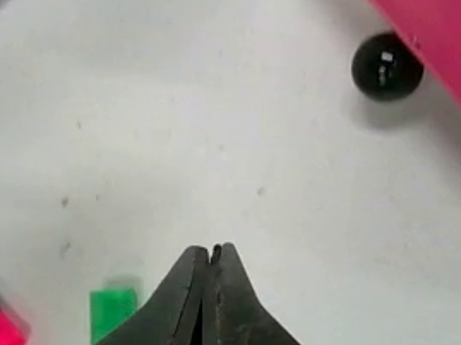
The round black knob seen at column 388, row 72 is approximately 2.9 centimetres in width.
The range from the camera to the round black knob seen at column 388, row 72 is 27.8 centimetres.
